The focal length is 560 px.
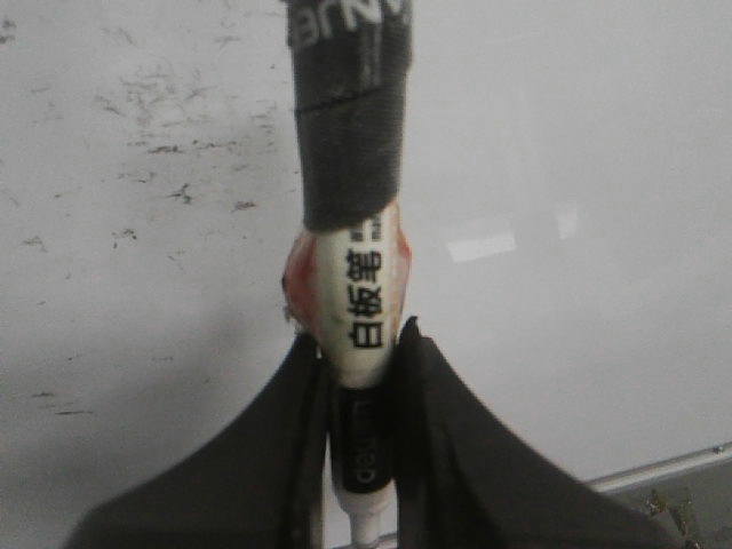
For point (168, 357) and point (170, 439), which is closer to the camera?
point (168, 357)

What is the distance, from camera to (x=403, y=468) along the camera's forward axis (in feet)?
0.334

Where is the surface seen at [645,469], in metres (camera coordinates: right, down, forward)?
(0.155, 0.123, 0.315)

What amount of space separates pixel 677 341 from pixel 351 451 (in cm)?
21.3

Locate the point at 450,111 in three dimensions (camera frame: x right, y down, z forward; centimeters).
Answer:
(2.8, -4.6, 18.9)

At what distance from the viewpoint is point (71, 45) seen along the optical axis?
0.158 m

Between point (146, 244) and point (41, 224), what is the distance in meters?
0.032

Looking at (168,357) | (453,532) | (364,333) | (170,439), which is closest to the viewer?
(453,532)

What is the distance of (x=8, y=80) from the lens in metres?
0.159

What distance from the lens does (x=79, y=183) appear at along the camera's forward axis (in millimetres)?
177

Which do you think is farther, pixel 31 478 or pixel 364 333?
pixel 31 478

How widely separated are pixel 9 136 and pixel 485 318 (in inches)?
7.18

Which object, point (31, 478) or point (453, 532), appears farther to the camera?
point (31, 478)

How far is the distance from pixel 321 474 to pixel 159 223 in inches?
4.93

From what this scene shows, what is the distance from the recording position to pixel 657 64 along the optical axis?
0.194 meters

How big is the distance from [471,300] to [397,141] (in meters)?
0.151

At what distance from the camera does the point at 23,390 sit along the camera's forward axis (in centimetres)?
21.2

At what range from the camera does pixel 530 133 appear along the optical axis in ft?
0.650

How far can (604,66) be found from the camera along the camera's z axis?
191 millimetres

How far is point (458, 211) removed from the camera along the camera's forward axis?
20.9 centimetres

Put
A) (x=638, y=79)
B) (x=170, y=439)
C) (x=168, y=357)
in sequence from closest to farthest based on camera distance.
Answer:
1. (x=638, y=79)
2. (x=168, y=357)
3. (x=170, y=439)

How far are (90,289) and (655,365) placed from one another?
9.85 inches

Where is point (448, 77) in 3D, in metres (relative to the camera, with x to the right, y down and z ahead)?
(0.027, -0.056, 0.183)
